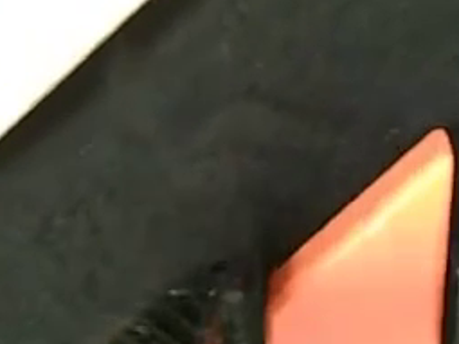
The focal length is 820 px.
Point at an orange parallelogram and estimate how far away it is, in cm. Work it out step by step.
Position in the image: (357, 298)
Edges: (266, 324), (440, 336)
Span in pixels = sqrt((440 - 266)^2 + (336 - 324)^2) = 174 px
True span: about 2.6 cm
Depth = focal length * true span / span in pixels = 820 * 2.6 / 174 = 12.3 cm
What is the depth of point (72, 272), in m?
0.125
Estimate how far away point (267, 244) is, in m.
0.122
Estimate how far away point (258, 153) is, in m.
0.115
